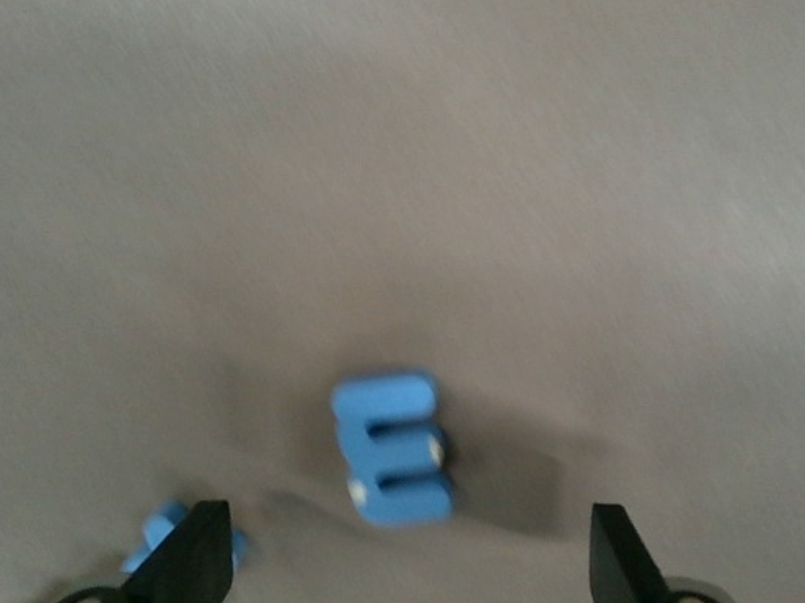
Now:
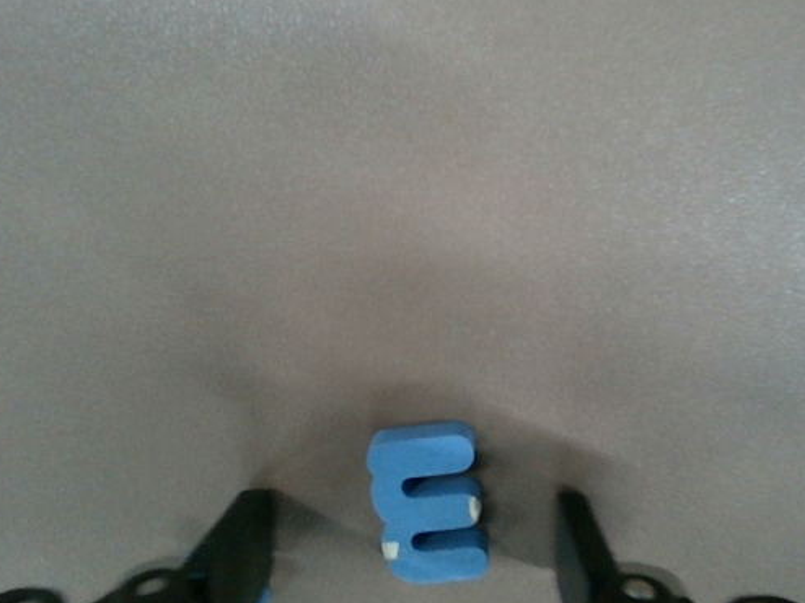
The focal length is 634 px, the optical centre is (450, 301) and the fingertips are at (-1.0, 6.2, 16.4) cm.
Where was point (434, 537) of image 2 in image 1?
[399, 481]
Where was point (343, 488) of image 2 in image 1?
[311, 435]
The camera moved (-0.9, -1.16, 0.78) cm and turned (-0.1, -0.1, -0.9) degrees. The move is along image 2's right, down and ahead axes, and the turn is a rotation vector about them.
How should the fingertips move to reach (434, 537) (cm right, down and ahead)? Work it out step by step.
In image 1: (399, 481)
Lens distortion: small
Corrected for the turn = (399, 481) rotated by (0.1, 0.1, 0.9) degrees = (397, 479)
Disparity in y = 479 - 537 = -58 px
Pixels from centre = 479 - 301 = 178 px
Depth = (focal length * move down - pixels from centre * move ahead) / disparity = (634 * (-1.16) - 178 * 0.78) / (-58) = (-735.44 - 138.84) / (-58) = -874.28 / (-58) = 15.1 cm
Right of the camera = (x - centre x) * depth / focal length = (434 - 450) * 15.1 / 634 = -0.4 cm
Down from the camera = (y - centre y) * depth / focal length = (537 - 301) * 15.1 / 634 = 5.6 cm
From the fingertips = (right, down, depth) - fingertips = (-0.4, 5.6, 15.1) - (-1.0, 6.2, 16.4) = (0.6, -0.6, -1.3) cm
Would the fingertips close on that exact spot? yes
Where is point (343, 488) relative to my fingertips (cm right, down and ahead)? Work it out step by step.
In image 1: (311, 435)
Lens distortion: small
Corrected for the turn = (311, 435) rotated by (0.1, 0.1, 0.9) degrees = (310, 432)
Disparity in y = 432 - 488 = -56 px
Pixels from centre = 432 - 301 = 131 px
Depth = (focal length * move down - pixels from centre * move ahead) / disparity = (634 * (-1.16) - 131 * 0.78) / (-56) = (-735.44 - 102.18) / (-56) = -837.62 / (-56) = 15.0 cm
Right of the camera = (x - centre x) * depth / focal length = (343 - 450) * 15.0 / 634 = -2.5 cm
Down from the camera = (y - centre y) * depth / focal length = (488 - 301) * 15.0 / 634 = 4.4 cm
From the fingertips = (right, down, depth) - fingertips = (-2.5, 4.4, 15.0) - (-1.0, 6.2, 16.4) = (-1.5, -1.8, -1.4) cm
Would the fingertips close on that exact spot? no
